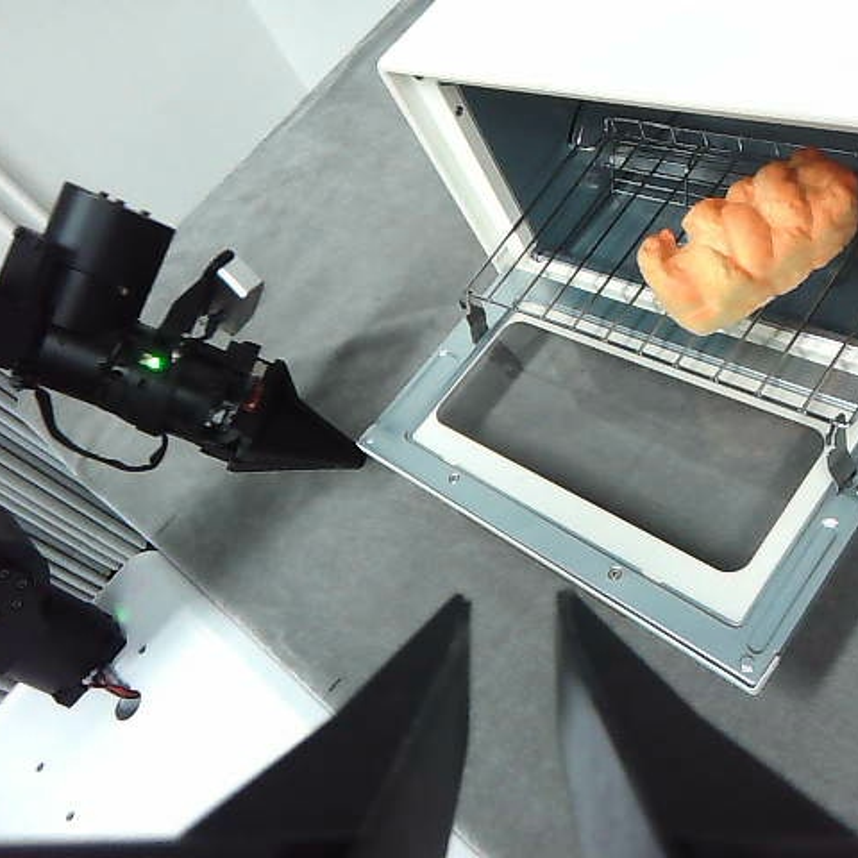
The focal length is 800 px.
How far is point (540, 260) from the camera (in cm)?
54.3
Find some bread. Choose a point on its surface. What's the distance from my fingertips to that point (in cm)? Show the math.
Where the fingertips would meet: pixel (515, 619), depth ≈ 12.3 cm
Bread: pixel (787, 218), depth ≈ 37.0 cm
Ahead = object depth - fingertip depth = 37.0 - 12.3 = 24.7 cm
Right of the fingertips ≈ 12.6 cm
Down from the fingertips ≈ -12.5 cm
Total distance = √(ahead² + right² + down²) = √(24.7² + 12.6² + (-12.5)²) = 30.4 cm
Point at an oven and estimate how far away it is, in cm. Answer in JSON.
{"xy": [696, 478], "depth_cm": 45.7}
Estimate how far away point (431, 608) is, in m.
0.478
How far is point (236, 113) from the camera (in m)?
1.531
